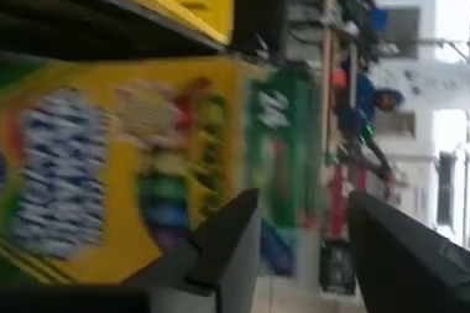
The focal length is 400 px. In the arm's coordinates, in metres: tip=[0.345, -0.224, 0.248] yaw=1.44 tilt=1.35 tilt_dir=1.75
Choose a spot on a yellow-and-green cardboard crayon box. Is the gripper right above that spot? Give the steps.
Yellow-and-green cardboard crayon box: at (110, 165)
Going straight down, the gripper lands at: (35, 189)
Gap right in the picture: about 0.008 m
Gap up in the picture: about 0.008 m
Picture right, in the arm's axes = (cos(yaw), sin(yaw)) = (cos(1.44), sin(1.44)) = (0.130, 0.991)
Picture up, in the arm's axes = (-sin(yaw), cos(yaw)) = (-0.991, 0.130)
Move = gap right * picture right + gap up * picture up = 0.008 * (0.130, 0.991) + 0.008 * (-0.991, 0.130) = (-0.007, 0.009) m
Target = tip + move = (0.345, -0.224) + (-0.007, 0.009) = (0.338, -0.215) m
Distance to move = sqrt((-0.007)^2 + 0.009^2) = 0.011 m
Lined up (within 0.02 m)? 0.011 < 0.02, so yes
